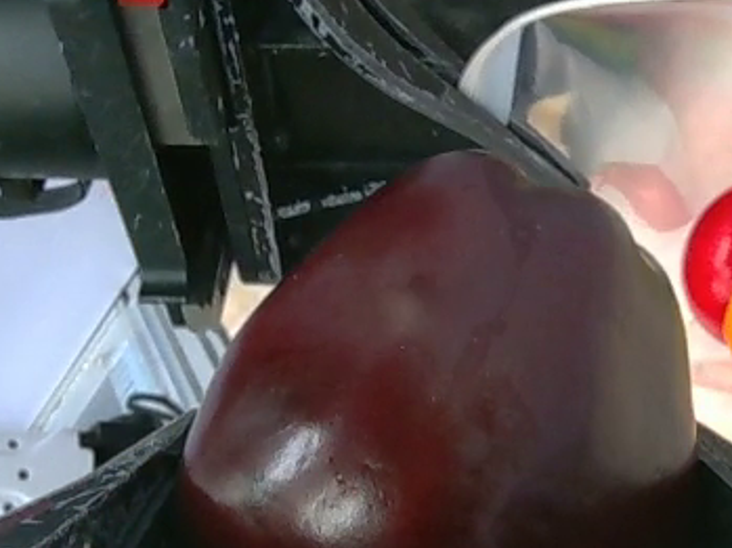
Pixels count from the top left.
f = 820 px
Input: please estimate depth for the point at (198,427)
Measure in centimeters.
Output: Roughly 10.8 centimetres.
Input: Tell me if the point at (114,486) is farther away than the point at (38,7).
Output: No
Input: distance camera the point at (498,320)
Measure in centimeters.
Output: It's 9.7 centimetres away.
Input: What's the z-distance of the point at (479,299) from the camera? Measure in centimeters.
Output: Its depth is about 9.8 centimetres.
Input: Determine whether the point at (321,381) is positioned at a distance of less than 20 centimetres from the camera.
Output: Yes
Input: What's the distance between the point at (38,7) and the point at (498,320)? Measure in centimeters.
Output: I get 11.1 centimetres.
Input: How much distance separates the camera from the point at (512,357)? Measure in centimeters.
Output: 9.4 centimetres, roughly.
